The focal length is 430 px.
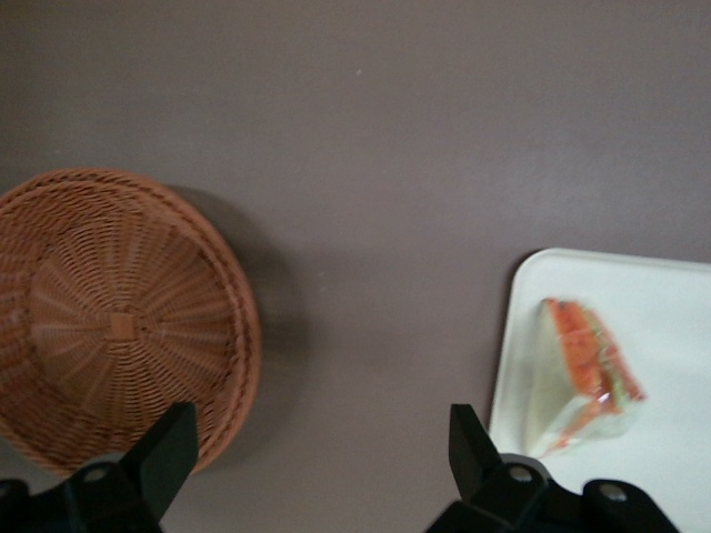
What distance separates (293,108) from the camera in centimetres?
39.0

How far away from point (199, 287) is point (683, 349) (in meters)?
0.443

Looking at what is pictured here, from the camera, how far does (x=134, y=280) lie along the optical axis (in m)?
0.406

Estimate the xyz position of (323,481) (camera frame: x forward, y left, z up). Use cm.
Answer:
(43.3, 3.5, -21.1)

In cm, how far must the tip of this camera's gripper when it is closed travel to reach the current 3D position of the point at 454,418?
5.1

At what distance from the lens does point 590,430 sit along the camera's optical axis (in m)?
0.317

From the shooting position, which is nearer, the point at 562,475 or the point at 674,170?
the point at 674,170

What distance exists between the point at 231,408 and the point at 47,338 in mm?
216

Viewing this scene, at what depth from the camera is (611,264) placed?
379mm

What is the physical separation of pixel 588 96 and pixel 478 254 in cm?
16.2

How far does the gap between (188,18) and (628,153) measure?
16.05 inches

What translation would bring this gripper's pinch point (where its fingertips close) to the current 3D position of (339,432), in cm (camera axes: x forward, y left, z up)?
(26.1, 0.7, -10.6)

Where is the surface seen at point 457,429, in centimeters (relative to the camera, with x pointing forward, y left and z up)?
(13.5, -3.1, -4.9)

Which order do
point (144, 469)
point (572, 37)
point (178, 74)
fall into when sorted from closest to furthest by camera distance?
point (144, 469)
point (572, 37)
point (178, 74)

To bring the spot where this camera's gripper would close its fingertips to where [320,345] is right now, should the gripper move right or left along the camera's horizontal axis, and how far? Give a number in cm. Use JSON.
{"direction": "left", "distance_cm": 2.4}

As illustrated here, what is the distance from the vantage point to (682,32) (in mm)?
353

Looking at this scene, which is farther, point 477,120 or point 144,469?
point 477,120

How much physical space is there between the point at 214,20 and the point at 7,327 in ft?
1.164

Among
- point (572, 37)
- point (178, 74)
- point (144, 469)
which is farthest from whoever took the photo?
point (178, 74)

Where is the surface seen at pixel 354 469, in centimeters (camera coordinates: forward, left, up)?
(42.8, 0.4, -19.6)

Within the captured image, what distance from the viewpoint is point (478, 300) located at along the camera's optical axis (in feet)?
1.297

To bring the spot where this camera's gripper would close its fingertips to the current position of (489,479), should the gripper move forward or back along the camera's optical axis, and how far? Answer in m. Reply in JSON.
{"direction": "back", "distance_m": 0.059}

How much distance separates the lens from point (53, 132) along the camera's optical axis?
0.414m

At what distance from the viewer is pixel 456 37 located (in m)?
0.369

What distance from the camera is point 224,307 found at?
0.403 metres

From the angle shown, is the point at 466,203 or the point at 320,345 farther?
the point at 320,345

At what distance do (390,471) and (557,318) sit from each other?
8.58 inches
